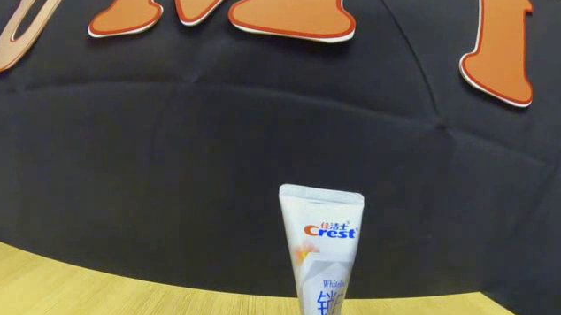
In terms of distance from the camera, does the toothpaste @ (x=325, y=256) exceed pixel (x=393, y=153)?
no
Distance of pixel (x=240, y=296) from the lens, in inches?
15
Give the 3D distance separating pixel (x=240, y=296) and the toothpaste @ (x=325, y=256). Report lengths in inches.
13
